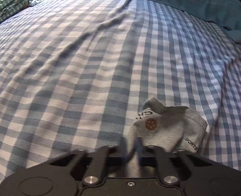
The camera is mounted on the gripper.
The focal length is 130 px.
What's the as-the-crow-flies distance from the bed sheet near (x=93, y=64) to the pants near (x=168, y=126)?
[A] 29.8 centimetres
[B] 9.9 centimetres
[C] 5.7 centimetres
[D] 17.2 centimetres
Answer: D
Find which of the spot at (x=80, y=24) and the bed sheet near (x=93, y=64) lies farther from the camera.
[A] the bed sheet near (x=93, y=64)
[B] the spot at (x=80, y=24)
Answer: B
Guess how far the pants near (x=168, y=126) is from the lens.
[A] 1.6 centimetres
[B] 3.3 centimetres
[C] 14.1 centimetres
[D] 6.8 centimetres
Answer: C
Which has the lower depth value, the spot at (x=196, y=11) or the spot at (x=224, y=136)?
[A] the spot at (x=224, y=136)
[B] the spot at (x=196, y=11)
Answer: A
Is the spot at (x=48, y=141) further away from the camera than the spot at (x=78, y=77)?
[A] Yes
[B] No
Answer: B
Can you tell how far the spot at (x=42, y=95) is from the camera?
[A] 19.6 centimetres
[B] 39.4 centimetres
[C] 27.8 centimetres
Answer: A
